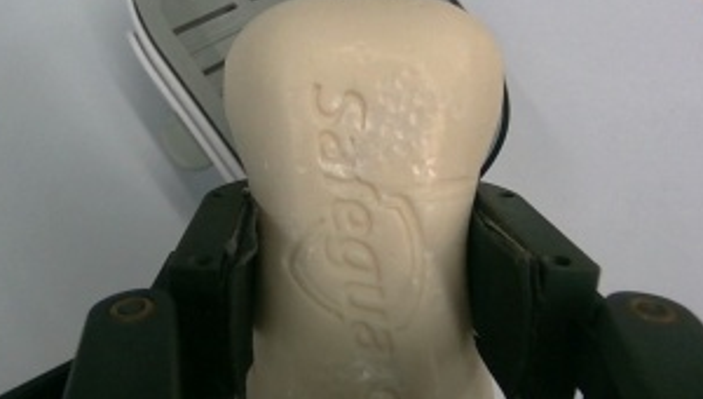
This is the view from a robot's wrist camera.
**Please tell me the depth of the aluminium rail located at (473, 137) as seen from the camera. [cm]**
I can't see the aluminium rail here.

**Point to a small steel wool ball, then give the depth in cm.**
I can't answer that: there isn't a small steel wool ball in the photo.

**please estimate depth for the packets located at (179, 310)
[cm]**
I can't see the packets here.

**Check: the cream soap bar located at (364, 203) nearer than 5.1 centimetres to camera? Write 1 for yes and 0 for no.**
0

